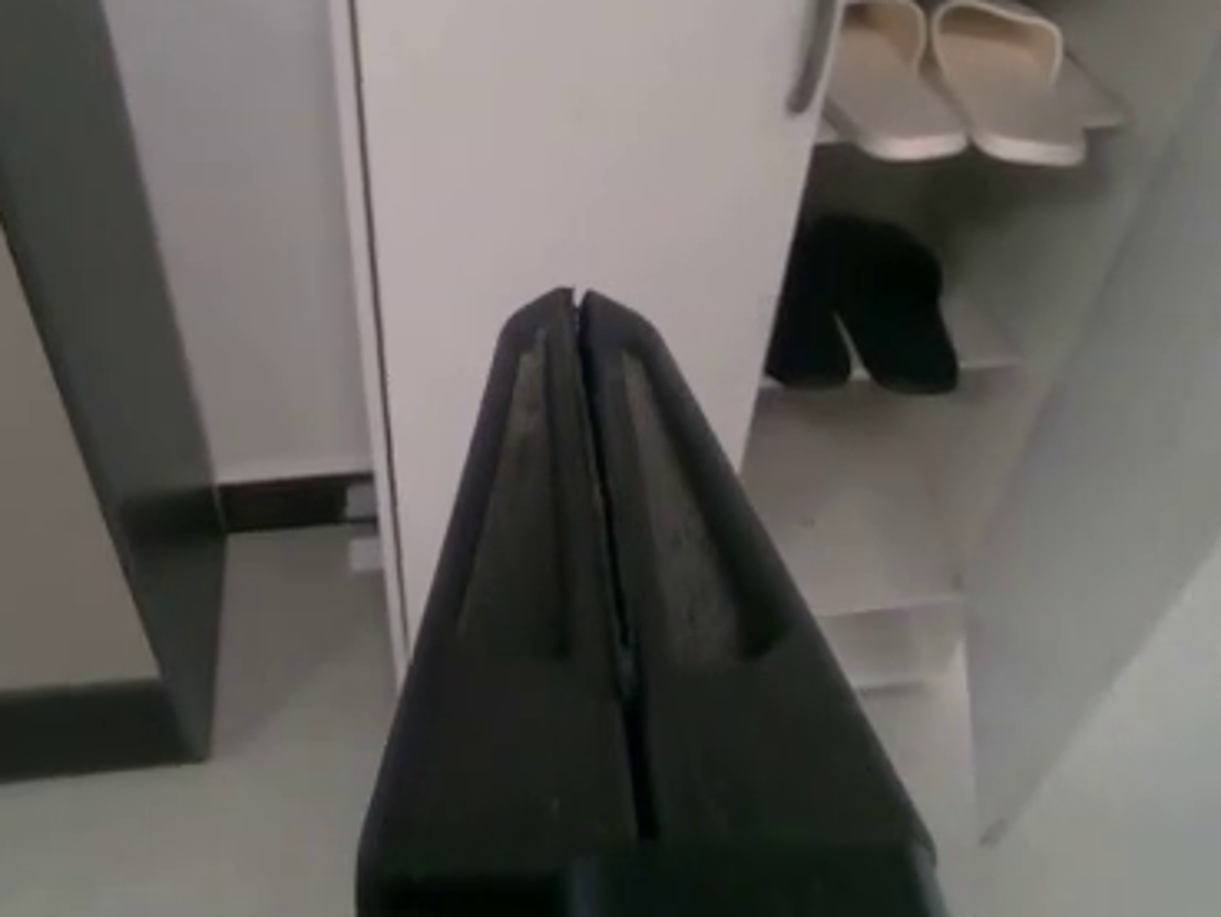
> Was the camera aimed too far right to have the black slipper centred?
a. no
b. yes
a. no
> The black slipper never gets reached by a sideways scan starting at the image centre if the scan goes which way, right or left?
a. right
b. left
b. left
